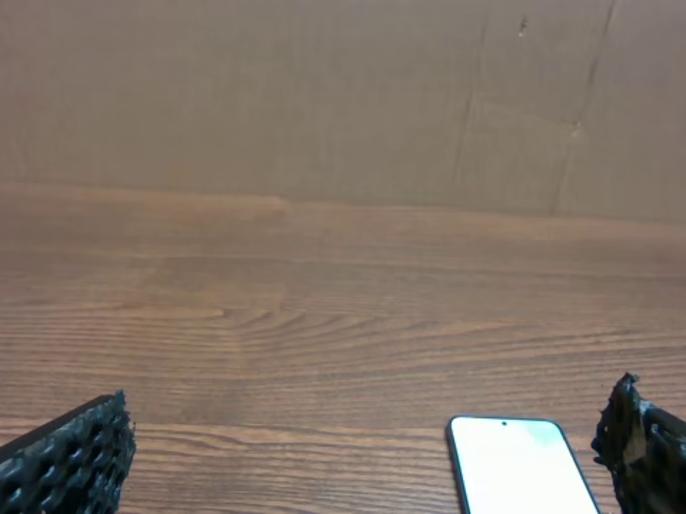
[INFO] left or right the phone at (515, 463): right
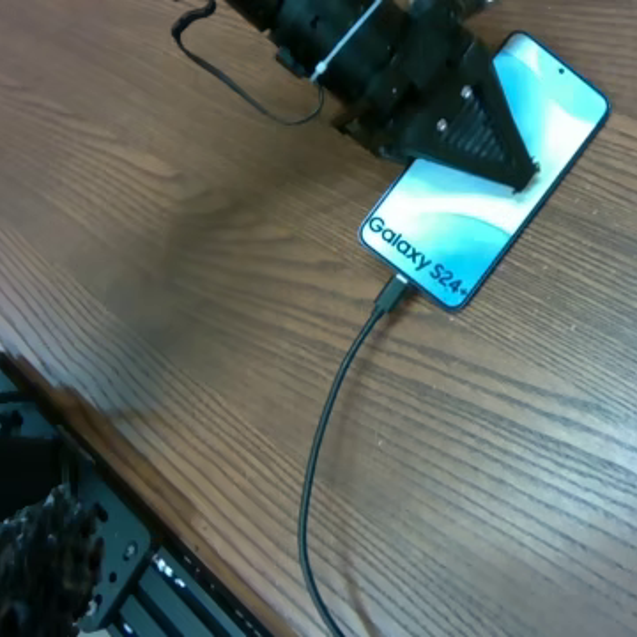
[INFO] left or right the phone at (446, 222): right
